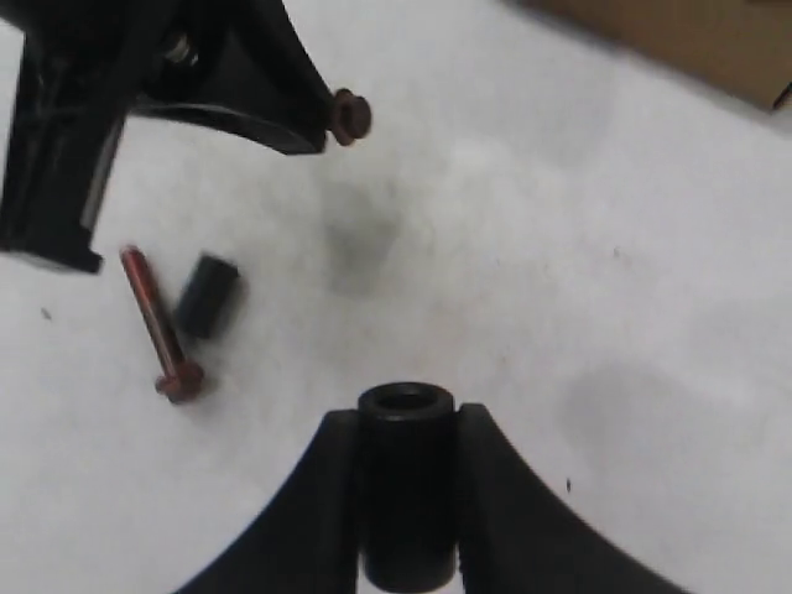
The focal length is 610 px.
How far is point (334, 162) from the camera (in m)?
0.243
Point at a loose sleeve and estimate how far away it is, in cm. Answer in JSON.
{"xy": [208, 295], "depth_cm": 23.2}
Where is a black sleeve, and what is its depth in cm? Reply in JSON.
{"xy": [406, 475], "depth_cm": 10.4}
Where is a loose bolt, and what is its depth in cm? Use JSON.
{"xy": [155, 324], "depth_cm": 23.1}
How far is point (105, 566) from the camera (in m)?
0.223
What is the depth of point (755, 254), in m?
0.224
